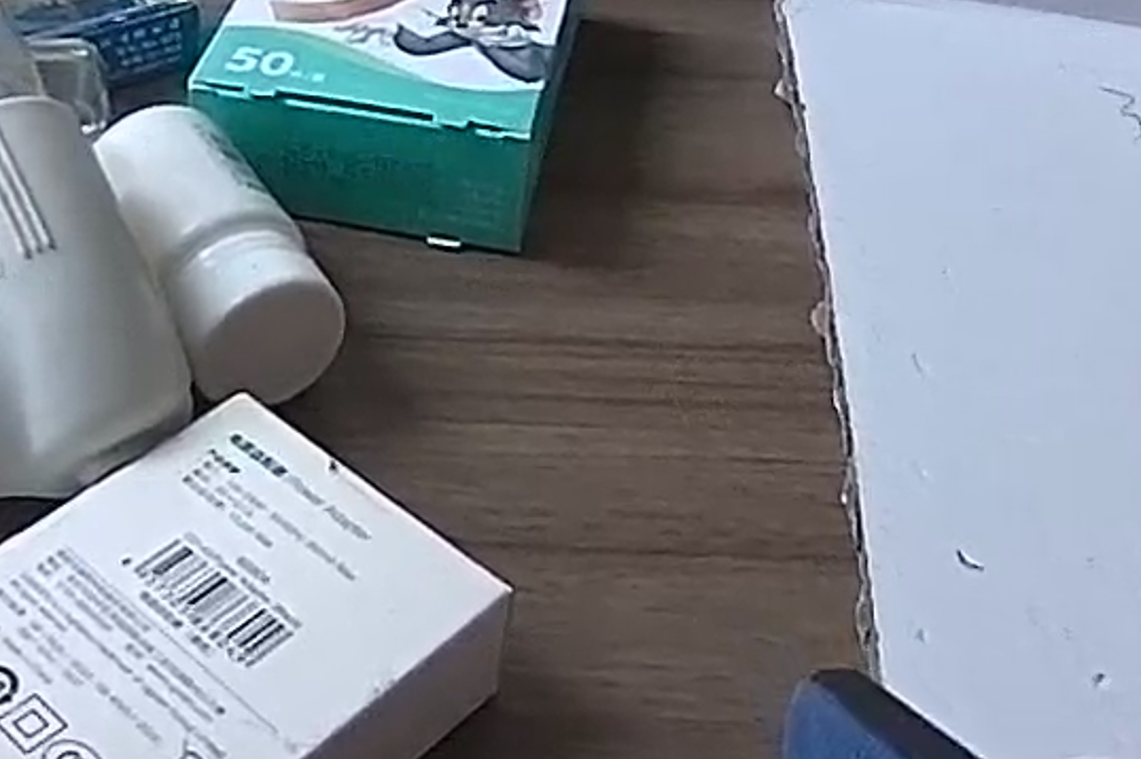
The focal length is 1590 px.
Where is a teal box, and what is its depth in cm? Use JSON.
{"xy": [382, 68], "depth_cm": 31.3}
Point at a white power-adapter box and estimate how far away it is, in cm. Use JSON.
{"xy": [230, 641], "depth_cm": 21.4}
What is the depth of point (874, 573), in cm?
25.6
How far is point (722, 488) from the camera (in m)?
0.273
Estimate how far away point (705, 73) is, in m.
0.374
